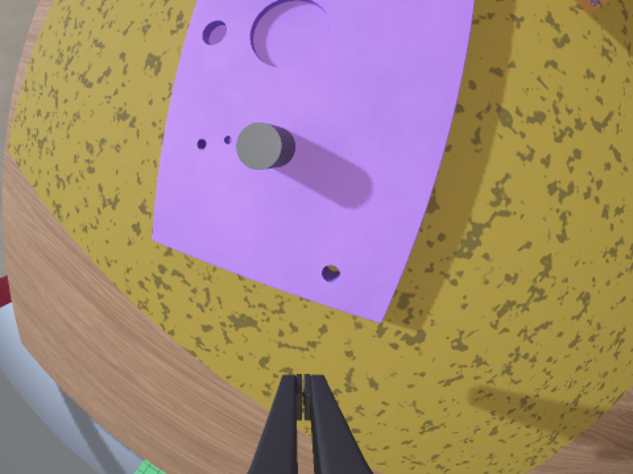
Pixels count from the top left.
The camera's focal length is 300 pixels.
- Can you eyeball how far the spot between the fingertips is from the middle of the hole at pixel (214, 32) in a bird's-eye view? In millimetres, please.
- 155 mm
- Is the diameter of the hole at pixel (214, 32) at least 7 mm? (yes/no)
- yes
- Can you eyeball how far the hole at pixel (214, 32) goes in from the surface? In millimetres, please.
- 7 mm
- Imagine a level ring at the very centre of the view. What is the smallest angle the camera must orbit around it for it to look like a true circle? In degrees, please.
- 19 deg
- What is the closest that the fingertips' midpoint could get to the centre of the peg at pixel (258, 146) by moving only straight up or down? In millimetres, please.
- 89 mm
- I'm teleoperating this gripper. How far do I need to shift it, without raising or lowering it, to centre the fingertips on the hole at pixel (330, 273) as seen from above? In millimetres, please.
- 29 mm
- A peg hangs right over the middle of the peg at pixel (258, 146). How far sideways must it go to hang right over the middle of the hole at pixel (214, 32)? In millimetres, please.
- 68 mm
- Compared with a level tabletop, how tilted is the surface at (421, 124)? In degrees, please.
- 0 deg
